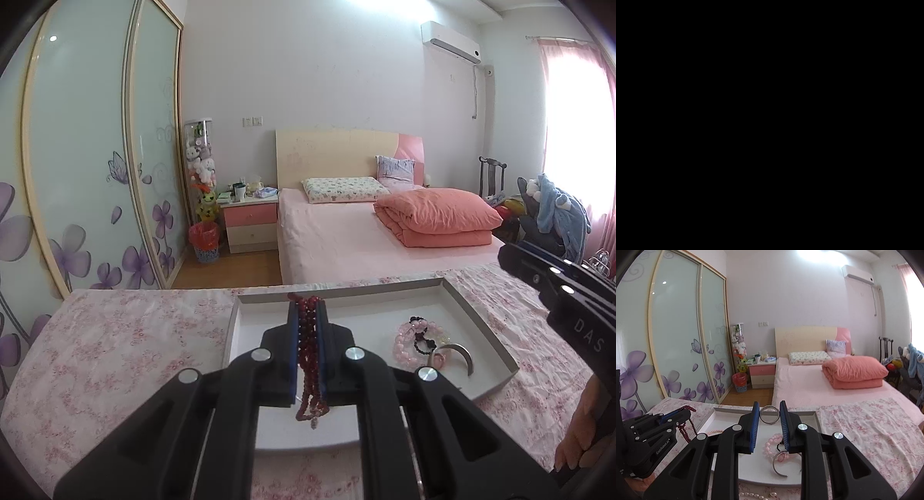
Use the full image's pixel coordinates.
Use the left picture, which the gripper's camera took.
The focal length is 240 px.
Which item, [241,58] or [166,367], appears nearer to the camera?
[166,367]

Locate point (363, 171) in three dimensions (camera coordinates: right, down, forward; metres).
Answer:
(0.527, -0.758, 2.097)

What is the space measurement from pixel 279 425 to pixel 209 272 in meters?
1.705

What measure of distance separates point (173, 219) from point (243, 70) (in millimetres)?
1444

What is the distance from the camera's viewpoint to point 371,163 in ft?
6.816

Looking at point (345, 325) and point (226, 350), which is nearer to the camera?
point (226, 350)

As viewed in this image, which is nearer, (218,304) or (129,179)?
(218,304)

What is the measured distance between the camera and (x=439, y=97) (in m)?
1.897

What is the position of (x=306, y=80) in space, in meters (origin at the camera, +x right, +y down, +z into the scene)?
(-0.005, -1.530, 1.722)

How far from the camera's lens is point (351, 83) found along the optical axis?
177.8 cm

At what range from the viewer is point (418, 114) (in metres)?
1.977

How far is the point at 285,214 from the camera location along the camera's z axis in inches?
63.32

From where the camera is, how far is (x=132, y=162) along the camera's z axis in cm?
103.5

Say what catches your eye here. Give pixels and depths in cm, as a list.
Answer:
- tray (484, 327): 23.9 cm

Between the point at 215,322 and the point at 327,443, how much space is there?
0.231 m

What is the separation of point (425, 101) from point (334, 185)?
58.70 inches

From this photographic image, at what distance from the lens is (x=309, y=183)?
1.891m

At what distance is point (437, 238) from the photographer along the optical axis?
1114 mm
